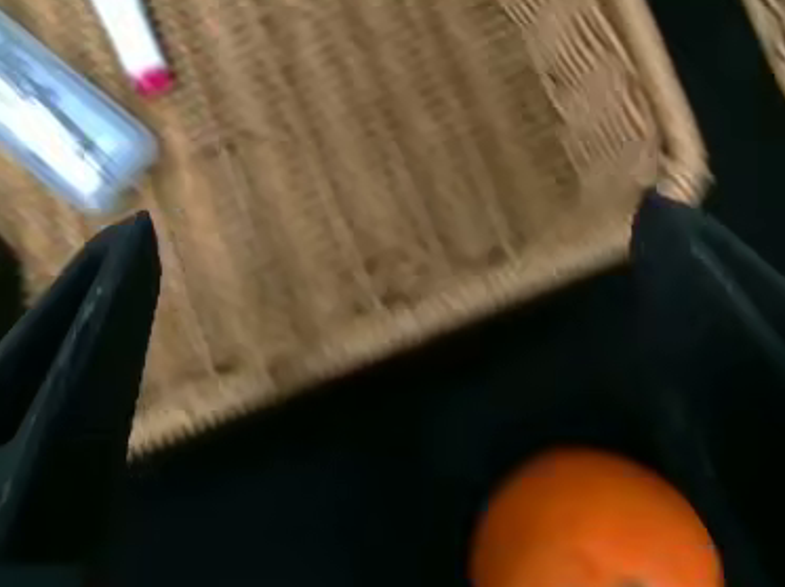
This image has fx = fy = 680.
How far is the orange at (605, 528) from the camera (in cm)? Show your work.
Actual size ≈ 6.7 cm
Edge pixels: (475, 534), (702, 525)
Size in the image = √((702 − 475)² + (534 − 525)²) = 227 px
Depth = focal length × actual size / size in the image = 680 × 6.7 / 227 = 20.1 cm
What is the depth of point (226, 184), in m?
0.24
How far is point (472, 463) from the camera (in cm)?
24.3
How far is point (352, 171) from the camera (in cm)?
24.9
